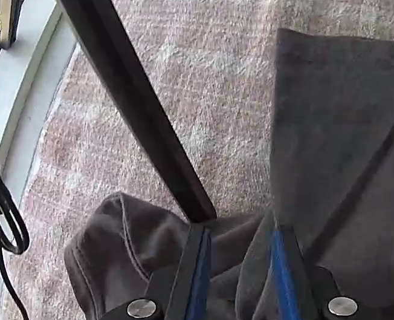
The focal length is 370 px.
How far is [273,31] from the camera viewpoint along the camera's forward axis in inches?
8.81

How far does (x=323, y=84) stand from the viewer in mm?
196

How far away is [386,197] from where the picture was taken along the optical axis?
6.53 inches

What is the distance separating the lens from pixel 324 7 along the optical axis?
216 mm

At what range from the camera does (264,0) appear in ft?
0.758

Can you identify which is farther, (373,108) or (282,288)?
(373,108)

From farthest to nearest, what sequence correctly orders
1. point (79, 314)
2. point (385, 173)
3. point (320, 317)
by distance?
1. point (79, 314)
2. point (385, 173)
3. point (320, 317)

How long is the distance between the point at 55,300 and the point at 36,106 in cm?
14.4

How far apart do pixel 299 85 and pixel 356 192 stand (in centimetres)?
6.8

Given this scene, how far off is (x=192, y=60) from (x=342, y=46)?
9.7cm

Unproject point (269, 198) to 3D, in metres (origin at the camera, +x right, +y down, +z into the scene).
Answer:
(0.040, 0.022, 0.203)

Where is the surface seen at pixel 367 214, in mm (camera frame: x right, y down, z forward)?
(82, 28, 167)

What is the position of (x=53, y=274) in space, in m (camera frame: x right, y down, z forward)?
(-0.104, 0.082, 0.246)

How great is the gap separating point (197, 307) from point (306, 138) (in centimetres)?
12.9

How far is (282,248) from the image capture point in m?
0.100

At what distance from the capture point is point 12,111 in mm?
265

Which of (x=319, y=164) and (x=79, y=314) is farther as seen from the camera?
(x=79, y=314)

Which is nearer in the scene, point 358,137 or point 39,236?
point 358,137

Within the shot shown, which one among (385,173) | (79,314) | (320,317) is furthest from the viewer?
(79,314)

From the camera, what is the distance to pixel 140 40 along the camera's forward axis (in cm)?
25.7

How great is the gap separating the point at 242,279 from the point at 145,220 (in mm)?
64

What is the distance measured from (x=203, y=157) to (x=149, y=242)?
60mm

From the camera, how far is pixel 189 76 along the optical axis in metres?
0.239
